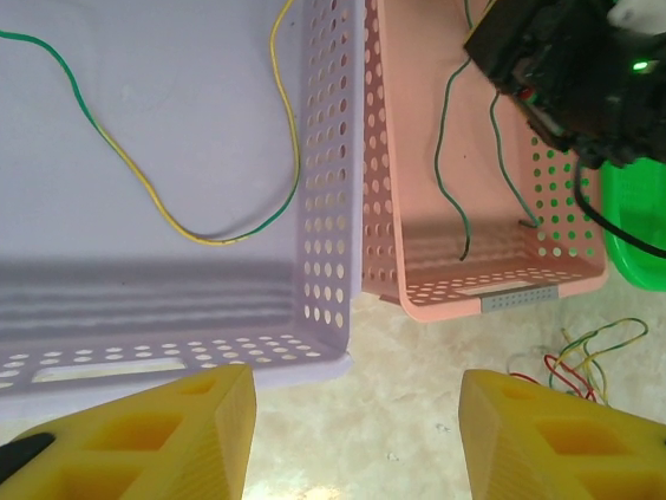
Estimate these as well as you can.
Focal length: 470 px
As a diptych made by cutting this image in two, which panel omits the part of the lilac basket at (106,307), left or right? Right
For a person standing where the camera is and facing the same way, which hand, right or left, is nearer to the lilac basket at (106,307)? Left
